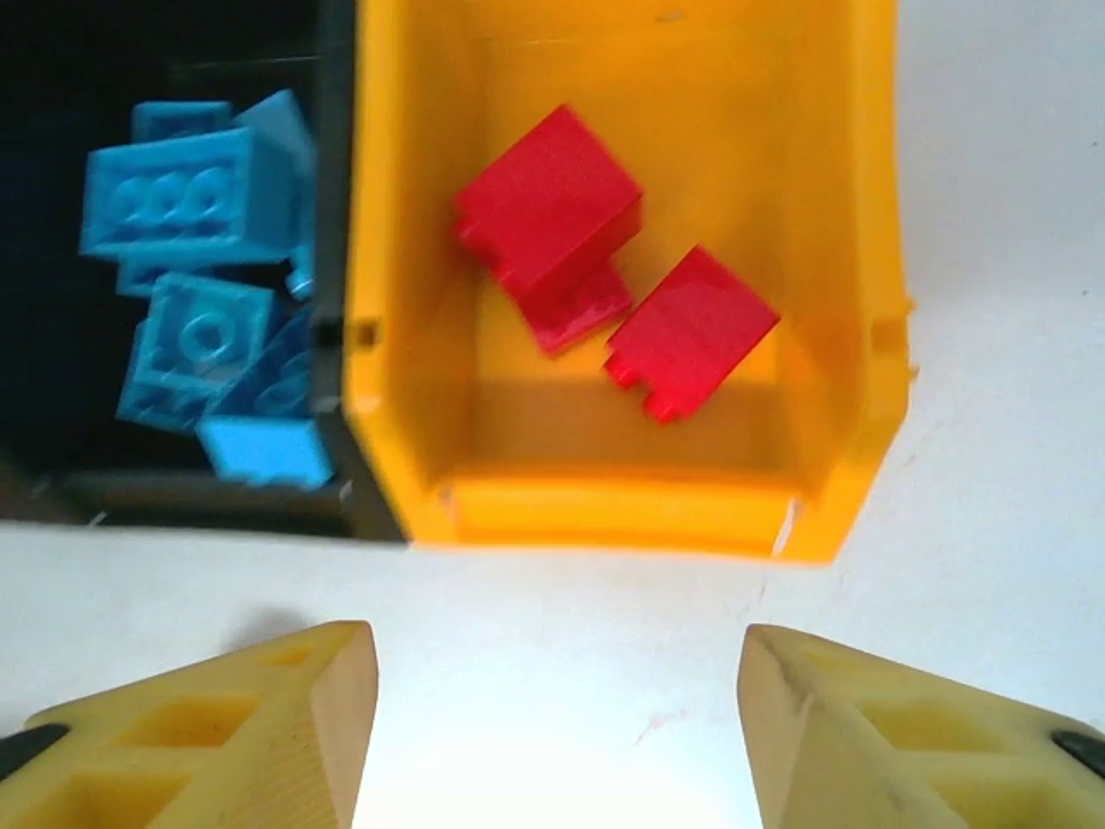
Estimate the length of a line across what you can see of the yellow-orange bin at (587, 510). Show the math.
True size ≈ 12.1 cm
Opposite edges: (347, 282), (905, 282)
Apparent size = 905 - 347 = 558 px
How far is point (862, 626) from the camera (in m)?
0.211
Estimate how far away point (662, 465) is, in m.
0.219
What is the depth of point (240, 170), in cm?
18.3
